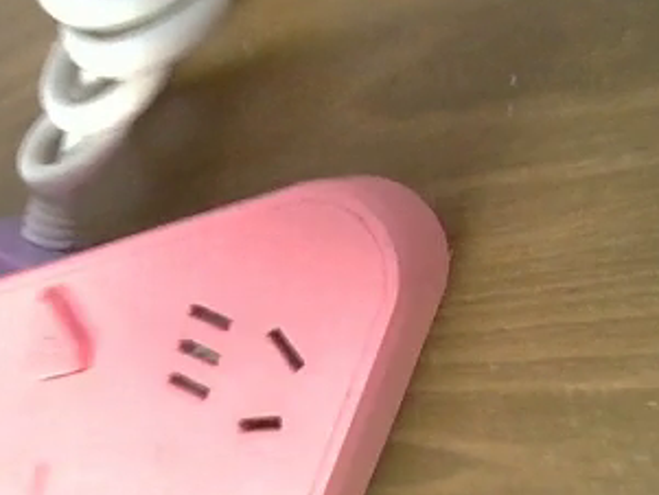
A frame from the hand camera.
**Tell me which of pixel column 379, row 5 and pixel column 583, row 436 is more distant from the lens.**
pixel column 379, row 5

**Estimate depth: pixel column 581, row 104. (in millimeters) Digits only.**
149

**Does pixel column 480, row 480 sit beyond the 84mm mark from the camera?**
Yes.

**Estimate the distance that separates pixel column 447, row 204 and pixel column 379, row 5. (in millimeters) Digits only.**
42

